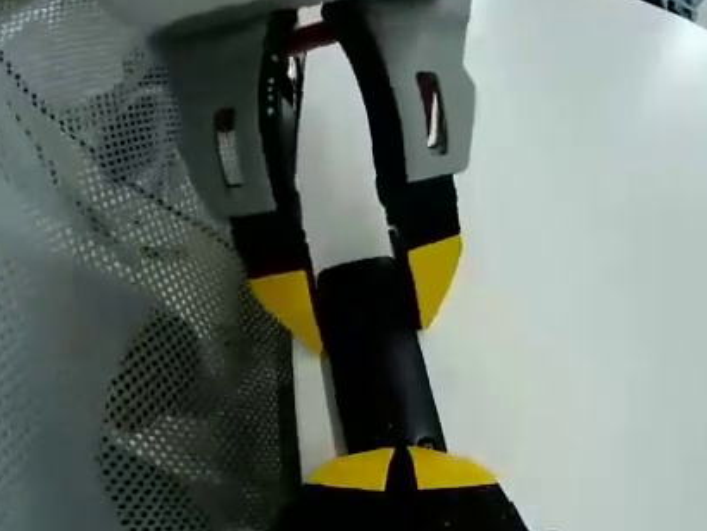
**Report the depth value at the table near (626,250). It may not be in the frame, in which case answer 'absent'.**
16.6 centimeters

**Report the depth value at the surface at (611,269).**
16.2 centimeters

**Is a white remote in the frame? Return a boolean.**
False

